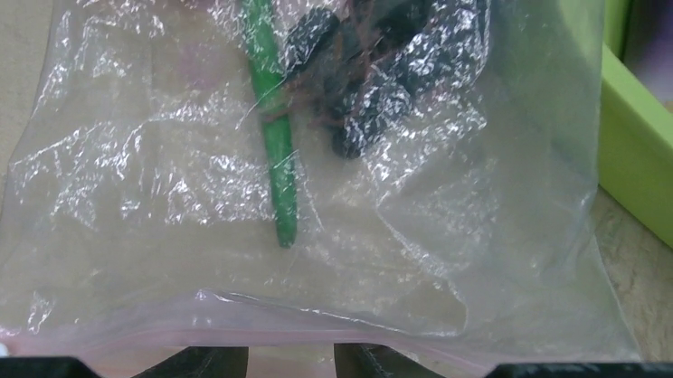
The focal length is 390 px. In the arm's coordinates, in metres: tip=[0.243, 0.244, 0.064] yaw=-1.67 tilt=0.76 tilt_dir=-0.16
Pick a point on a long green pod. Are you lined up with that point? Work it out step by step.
Long green pod: pixel (261, 85)
Where the gripper would land if lowered straight down: (283, 294)
Gap right in the picture ≈ -0.012 m
Gap up in the picture ≈ 0.106 m
Picture right, in the arm's axes = (cos(yaw), sin(yaw)) = (cos(-1.67), sin(-1.67)) = (-0.099, -0.995)
Picture up, in the arm's axes = (-sin(yaw), cos(yaw)) = (0.995, -0.099)
Move = gap right × picture right + gap up × picture up = -0.012 × (-0.099, -0.995) + 0.106 × (0.995, -0.099) = (0.107, 0.001) m
New position = tip + move = (0.243, 0.244) + (0.107, 0.001) = (0.350, 0.245) m
Length of the move = √(0.107² + 0.001²) = 0.107 m
Lined up (within 0.02 m)? 0.107 ≥ 0.02, so no
